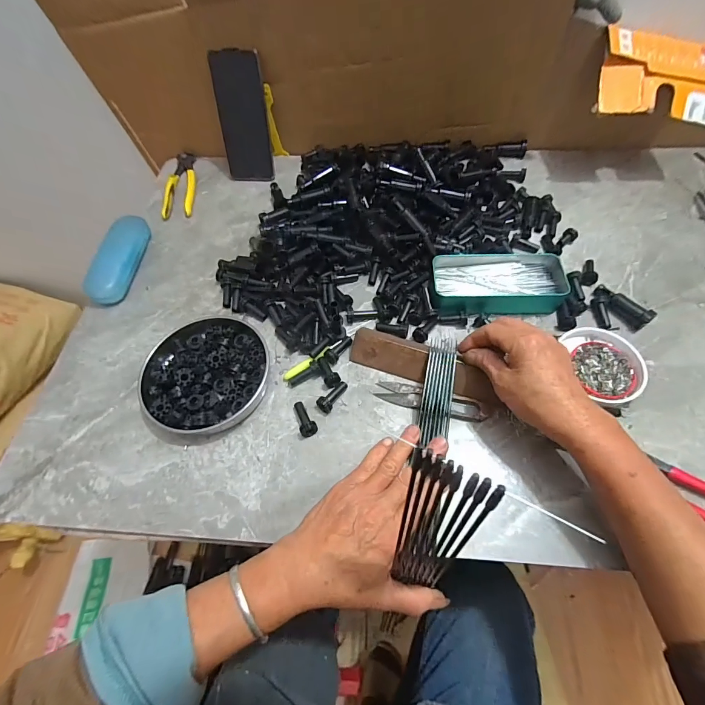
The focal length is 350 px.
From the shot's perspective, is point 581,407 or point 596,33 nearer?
point 581,407

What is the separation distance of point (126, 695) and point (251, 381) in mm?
250

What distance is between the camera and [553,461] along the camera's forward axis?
1.108ft

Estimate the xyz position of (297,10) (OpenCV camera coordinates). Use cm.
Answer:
(-7.8, -48.0, 48.8)

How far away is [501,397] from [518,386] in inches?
0.82

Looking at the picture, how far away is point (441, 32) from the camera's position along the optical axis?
473 millimetres

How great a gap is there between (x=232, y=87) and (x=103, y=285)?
349mm

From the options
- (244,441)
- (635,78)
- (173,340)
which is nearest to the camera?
(244,441)

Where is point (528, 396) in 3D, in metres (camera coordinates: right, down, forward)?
(0.148, 0.037, 0.293)

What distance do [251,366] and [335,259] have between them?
0.180 meters

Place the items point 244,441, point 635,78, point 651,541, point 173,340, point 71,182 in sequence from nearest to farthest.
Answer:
point 651,541, point 244,441, point 173,340, point 635,78, point 71,182

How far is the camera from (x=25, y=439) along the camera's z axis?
0.383 meters

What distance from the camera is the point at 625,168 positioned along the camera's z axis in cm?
55.4

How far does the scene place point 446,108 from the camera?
0.544m

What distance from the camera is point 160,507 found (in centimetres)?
34.2

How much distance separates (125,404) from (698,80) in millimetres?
837

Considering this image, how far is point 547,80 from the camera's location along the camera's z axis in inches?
19.70

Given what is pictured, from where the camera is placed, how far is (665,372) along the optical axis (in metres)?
0.379

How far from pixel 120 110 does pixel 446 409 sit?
2.387ft

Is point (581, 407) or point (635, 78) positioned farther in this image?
point (635, 78)

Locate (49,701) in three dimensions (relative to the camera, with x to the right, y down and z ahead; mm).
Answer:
(-186, 214, 213)

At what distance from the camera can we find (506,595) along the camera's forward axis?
1.585 feet

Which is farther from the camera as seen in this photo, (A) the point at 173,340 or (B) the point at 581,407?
(A) the point at 173,340
